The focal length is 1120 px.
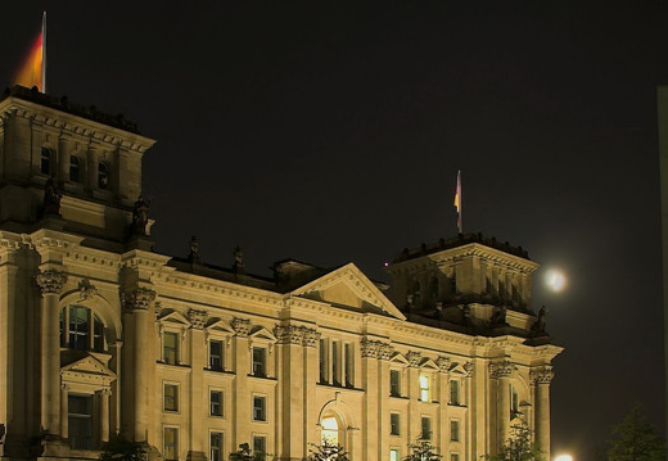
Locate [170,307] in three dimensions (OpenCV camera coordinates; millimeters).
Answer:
(-10620, 4987, 72181)

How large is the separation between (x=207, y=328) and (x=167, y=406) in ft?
20.5

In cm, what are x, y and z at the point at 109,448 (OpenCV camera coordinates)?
(-1265, 1235, 6217)

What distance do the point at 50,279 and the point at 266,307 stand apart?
2007 centimetres

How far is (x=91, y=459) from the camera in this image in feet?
207

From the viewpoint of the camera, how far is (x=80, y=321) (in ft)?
218

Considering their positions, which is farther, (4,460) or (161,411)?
(161,411)

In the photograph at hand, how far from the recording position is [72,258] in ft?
215

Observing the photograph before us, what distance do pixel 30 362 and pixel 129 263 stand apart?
356 inches

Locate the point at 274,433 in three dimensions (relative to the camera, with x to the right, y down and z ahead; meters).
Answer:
(-4.20, 14.33, 78.70)

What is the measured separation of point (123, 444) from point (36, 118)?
67.4ft

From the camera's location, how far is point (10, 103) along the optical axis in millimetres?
66132

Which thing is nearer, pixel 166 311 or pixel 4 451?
pixel 4 451

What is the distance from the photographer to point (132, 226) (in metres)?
68.8

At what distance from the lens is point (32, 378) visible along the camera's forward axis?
205ft

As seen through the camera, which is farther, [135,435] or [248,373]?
[248,373]

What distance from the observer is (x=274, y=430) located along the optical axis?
258ft

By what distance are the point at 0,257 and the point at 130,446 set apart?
43.9 feet

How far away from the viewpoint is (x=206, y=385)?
2929 inches

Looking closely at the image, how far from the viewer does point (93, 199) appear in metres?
68.8

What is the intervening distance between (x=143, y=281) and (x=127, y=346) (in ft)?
13.3
